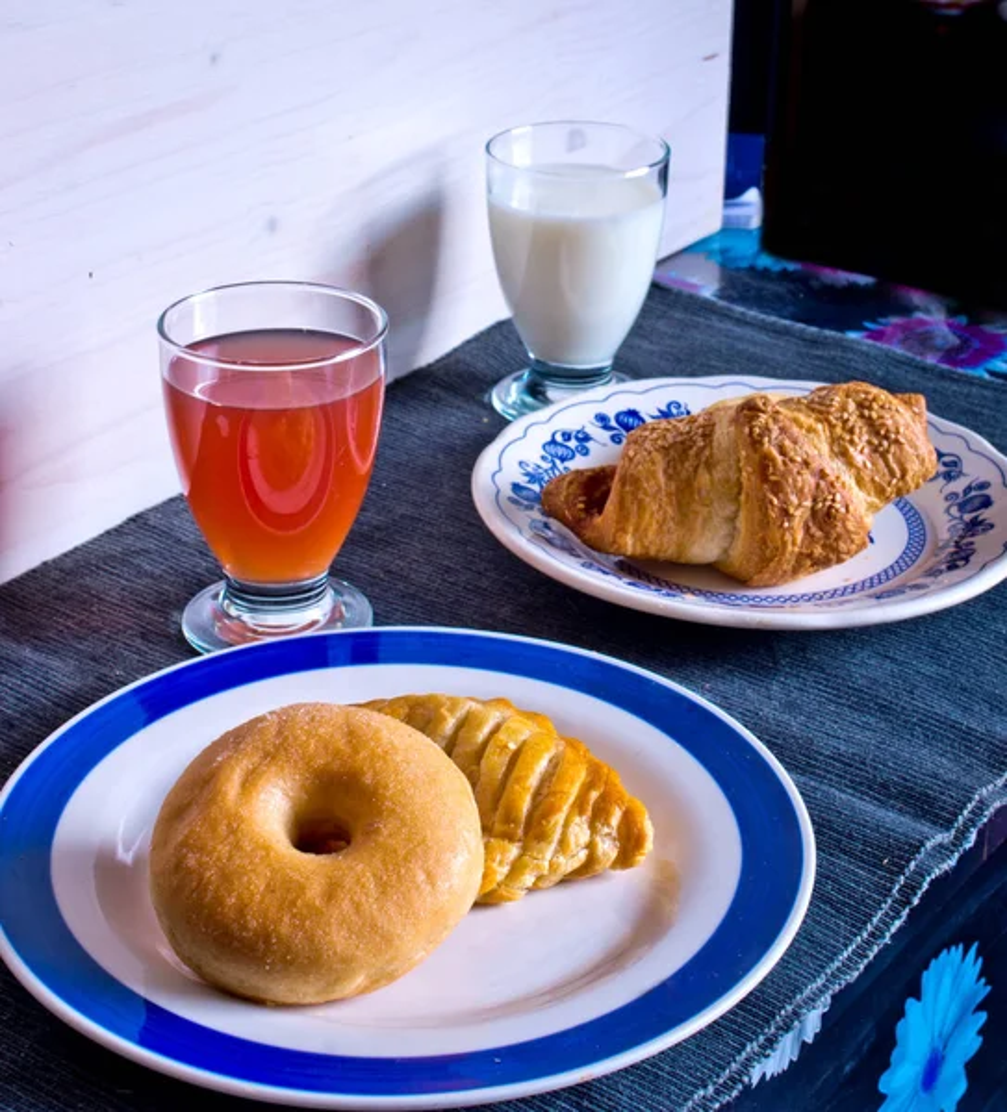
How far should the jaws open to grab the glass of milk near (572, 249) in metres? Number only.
0.069
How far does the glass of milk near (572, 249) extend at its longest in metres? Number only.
0.116
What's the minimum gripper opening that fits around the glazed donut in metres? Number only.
0.091
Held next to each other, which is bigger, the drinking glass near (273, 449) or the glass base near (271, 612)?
drinking glass
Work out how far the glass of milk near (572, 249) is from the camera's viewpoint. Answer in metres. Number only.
0.937
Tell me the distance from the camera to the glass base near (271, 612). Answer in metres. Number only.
0.794
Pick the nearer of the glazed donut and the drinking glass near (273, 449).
glazed donut
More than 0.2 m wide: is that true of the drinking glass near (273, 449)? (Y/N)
N.
